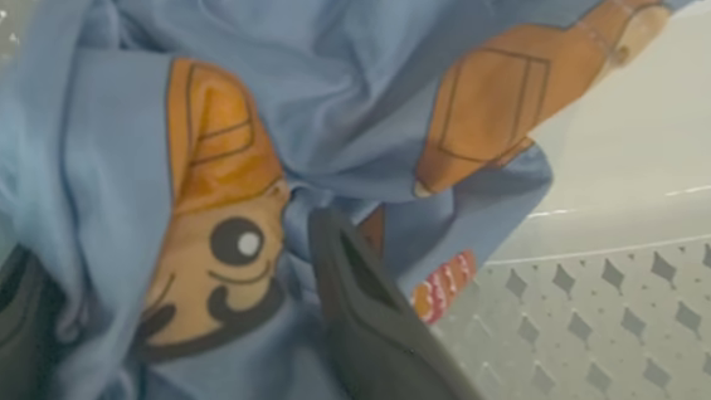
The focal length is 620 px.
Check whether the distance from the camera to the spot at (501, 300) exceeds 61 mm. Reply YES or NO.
YES

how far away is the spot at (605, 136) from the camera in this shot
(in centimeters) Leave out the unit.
16.9

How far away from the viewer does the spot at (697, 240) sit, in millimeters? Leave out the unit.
152

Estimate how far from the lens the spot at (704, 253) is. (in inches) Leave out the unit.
5.9

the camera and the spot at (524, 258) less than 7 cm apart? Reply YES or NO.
NO

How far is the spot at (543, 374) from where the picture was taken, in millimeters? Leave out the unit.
137

